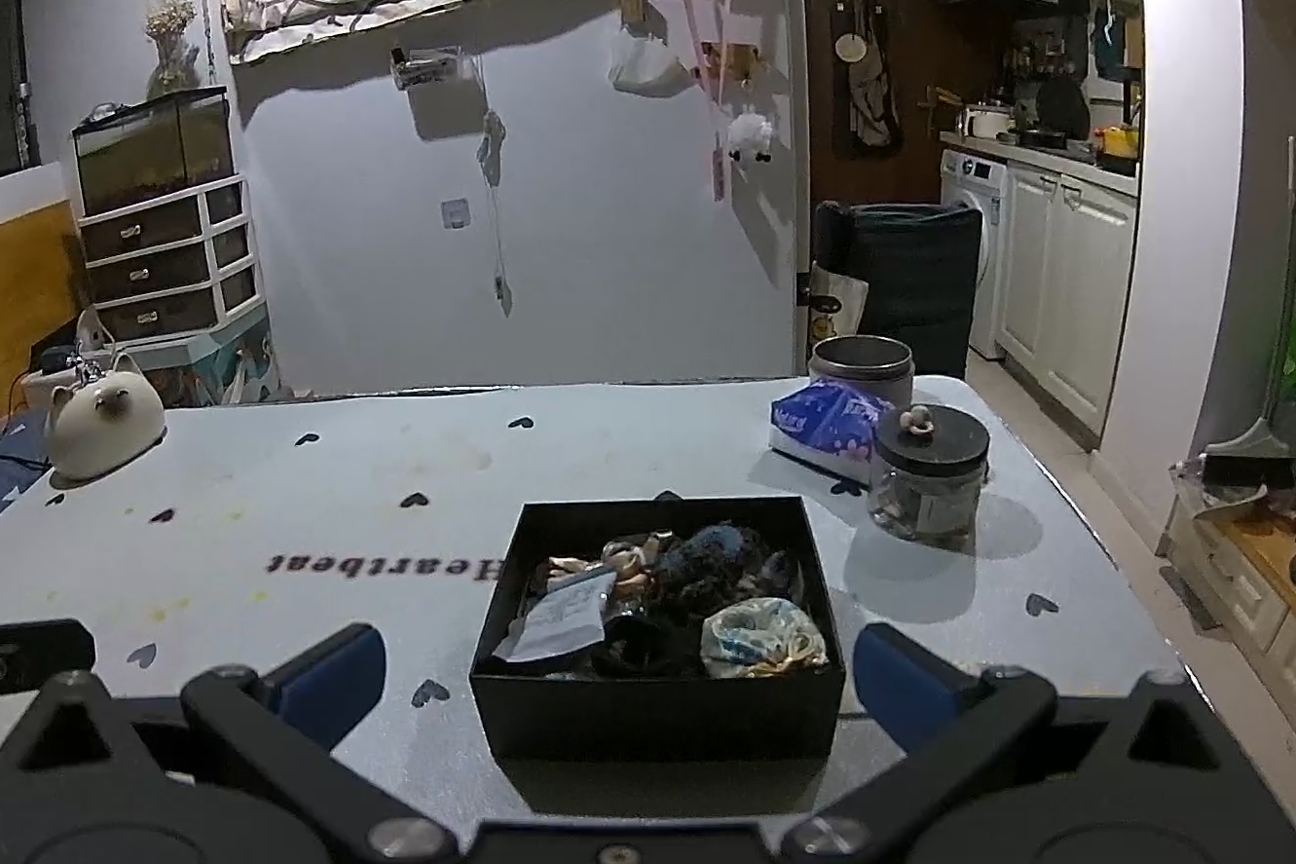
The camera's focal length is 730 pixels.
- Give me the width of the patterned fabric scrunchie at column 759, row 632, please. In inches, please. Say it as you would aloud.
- three inches
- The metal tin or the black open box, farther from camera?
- the metal tin
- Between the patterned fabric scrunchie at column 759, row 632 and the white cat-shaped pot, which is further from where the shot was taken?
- the white cat-shaped pot
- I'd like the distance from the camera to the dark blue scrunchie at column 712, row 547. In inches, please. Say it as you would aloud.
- eighteen inches
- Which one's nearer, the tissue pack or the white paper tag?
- the white paper tag
